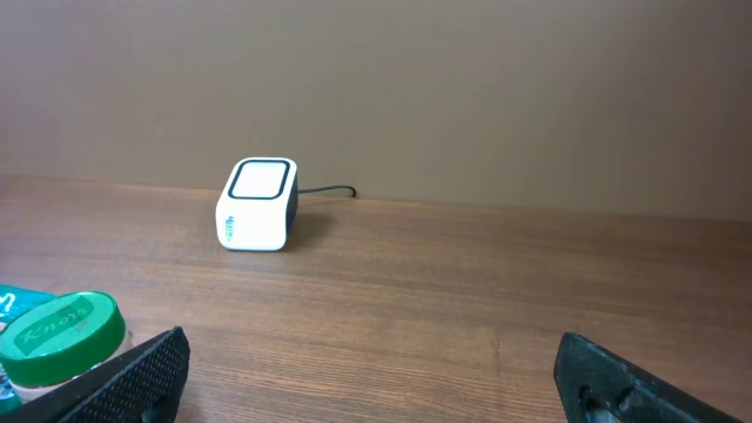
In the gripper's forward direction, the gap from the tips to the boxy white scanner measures 36.6 cm.
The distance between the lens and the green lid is 24.0 cm.
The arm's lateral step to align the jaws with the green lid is 19.7 cm left.
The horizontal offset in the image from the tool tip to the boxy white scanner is 14.8 cm left.
